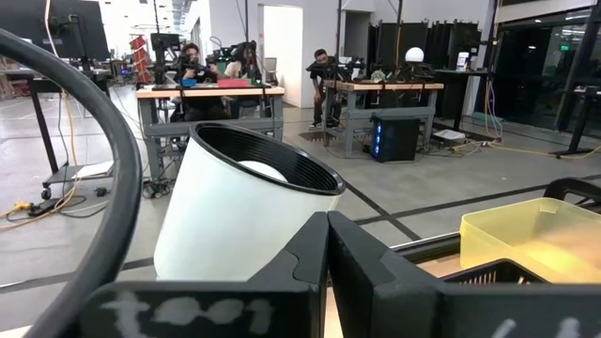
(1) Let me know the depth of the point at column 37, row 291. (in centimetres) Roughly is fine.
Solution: Estimated at 156 centimeters.
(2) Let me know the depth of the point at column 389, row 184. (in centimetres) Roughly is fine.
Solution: Estimated at 290 centimeters.
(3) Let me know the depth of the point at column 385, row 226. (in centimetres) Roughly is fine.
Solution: Estimated at 219 centimeters.
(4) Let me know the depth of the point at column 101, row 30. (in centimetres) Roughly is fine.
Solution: Estimated at 241 centimeters.
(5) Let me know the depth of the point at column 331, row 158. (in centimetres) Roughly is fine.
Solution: Estimated at 359 centimeters.
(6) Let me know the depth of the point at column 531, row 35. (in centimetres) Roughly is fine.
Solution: Estimated at 464 centimeters.
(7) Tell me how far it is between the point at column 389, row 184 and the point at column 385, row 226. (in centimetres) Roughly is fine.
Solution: Just about 79 centimeters.
